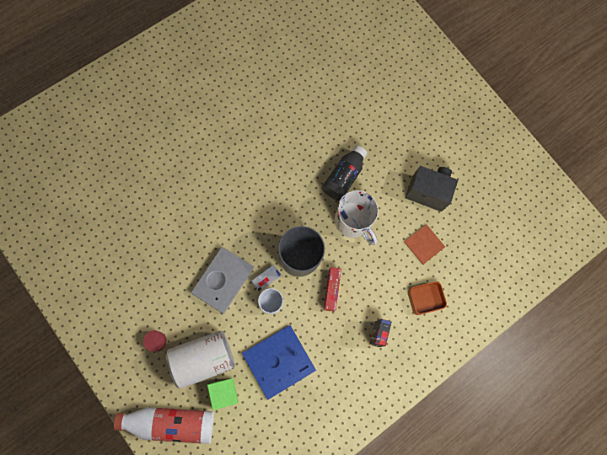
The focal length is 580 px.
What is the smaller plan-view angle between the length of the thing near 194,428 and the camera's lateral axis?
4°
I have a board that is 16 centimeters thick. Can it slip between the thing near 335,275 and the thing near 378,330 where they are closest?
no
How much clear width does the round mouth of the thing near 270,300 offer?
4 centimeters
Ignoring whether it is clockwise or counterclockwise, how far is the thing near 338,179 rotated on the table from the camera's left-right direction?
57°
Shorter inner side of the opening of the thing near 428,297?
5 centimeters
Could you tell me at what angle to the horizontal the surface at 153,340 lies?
0°
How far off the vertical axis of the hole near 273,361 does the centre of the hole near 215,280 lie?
19 centimeters
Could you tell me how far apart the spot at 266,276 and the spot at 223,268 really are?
8 centimeters
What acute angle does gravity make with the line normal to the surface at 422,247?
0°
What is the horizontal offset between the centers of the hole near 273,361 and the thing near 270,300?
11 centimeters
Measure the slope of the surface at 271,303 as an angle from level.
0°
